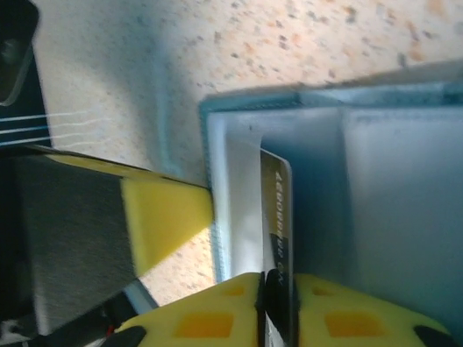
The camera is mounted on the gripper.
Input: Tell me which way, left or right, the TCP should go for the card holder located at (428, 203).
Output: Right
Input: how do i move the hand so it points straight at the dark credit card located at (278, 203), left/right and up/down
Output: Right: 0.000 meters, up: 0.026 meters
Input: What vertical offset, in the gripper frame, lies between the card holder located at (428, 203) and the gripper's approach axis?
Output: Up: 0.033 meters
